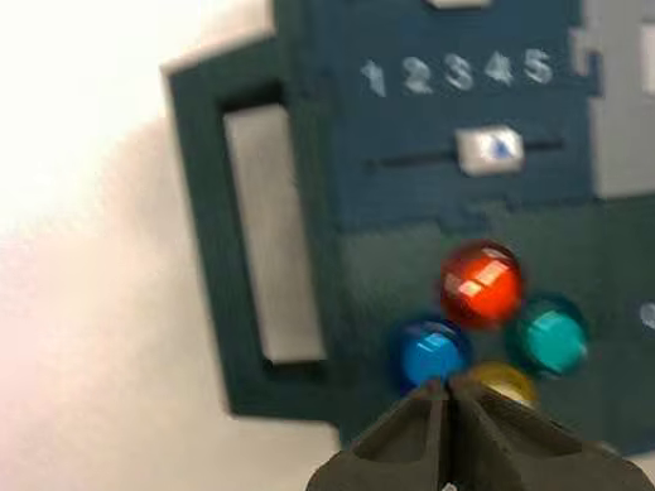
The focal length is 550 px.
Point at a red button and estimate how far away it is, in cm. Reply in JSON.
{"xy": [482, 285], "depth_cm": 19.3}
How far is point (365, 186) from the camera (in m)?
0.190
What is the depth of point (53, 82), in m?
0.243
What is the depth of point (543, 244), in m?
0.206
